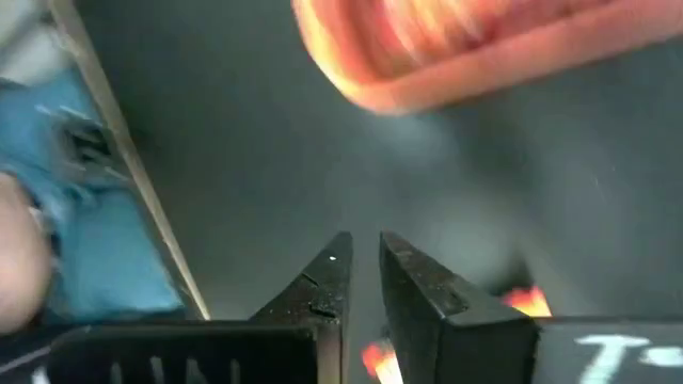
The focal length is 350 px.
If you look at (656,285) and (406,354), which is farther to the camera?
(656,285)

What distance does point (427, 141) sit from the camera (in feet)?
0.771

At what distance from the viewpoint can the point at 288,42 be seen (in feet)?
0.868

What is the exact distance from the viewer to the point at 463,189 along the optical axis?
23.0 centimetres

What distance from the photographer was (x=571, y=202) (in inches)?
8.15

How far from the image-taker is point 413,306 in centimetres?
7.2

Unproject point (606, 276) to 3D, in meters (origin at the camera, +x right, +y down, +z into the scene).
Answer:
(0.159, 0.052, 0.205)

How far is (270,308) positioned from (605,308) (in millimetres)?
232

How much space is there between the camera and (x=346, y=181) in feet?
0.856

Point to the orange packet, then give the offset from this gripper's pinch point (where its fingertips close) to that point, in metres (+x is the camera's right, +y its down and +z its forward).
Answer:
[385,365], offset (0.021, 0.102, 0.127)

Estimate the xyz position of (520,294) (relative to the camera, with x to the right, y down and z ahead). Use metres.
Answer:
(0.117, 0.069, 0.223)

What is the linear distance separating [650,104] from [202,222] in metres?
0.333

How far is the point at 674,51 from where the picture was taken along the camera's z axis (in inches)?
7.13

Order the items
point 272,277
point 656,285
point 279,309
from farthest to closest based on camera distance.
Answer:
point 272,277 > point 656,285 > point 279,309

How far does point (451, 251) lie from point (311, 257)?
0.109 metres

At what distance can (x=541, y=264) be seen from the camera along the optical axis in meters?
0.217

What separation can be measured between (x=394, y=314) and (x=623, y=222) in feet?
0.615

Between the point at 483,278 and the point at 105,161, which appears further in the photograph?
the point at 105,161
